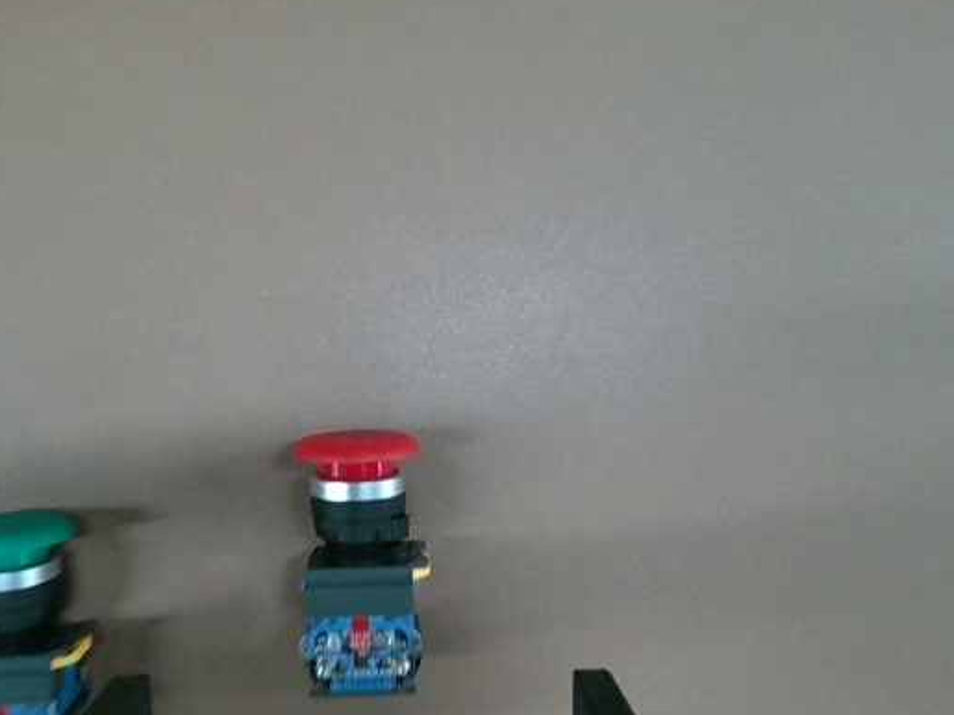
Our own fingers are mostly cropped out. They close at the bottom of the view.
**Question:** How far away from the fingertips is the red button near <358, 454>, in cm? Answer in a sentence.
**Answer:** The separation between the fingertips and the red button near <358, 454> measures 7.4 centimeters.

